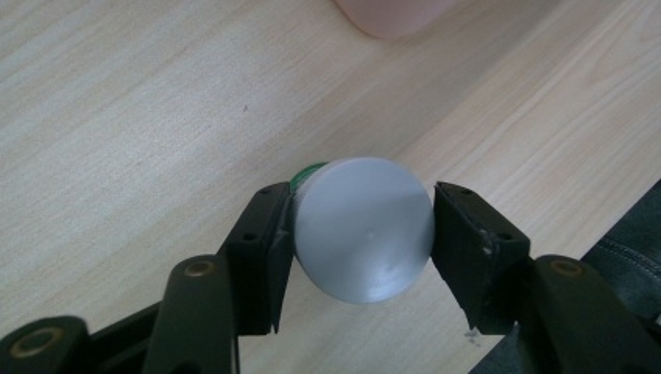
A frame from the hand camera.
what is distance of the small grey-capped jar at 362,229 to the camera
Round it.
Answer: From the lens, the small grey-capped jar at 362,229 is about 8 centimeters away.
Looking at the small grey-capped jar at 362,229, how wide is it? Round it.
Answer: For the small grey-capped jar at 362,229, the width is 4 centimeters.
